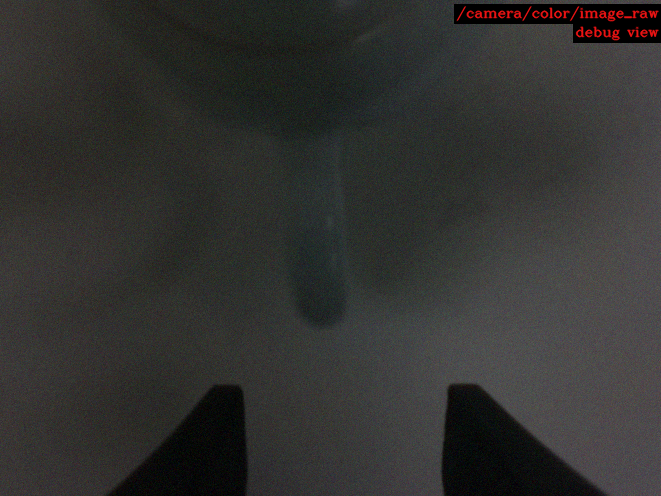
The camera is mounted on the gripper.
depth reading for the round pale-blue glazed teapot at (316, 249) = 0.16 m
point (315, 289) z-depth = 0.17 m
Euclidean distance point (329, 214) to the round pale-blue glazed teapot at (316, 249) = 0.01 m
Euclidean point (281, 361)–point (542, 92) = 0.10 m
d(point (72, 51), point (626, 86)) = 0.14 m
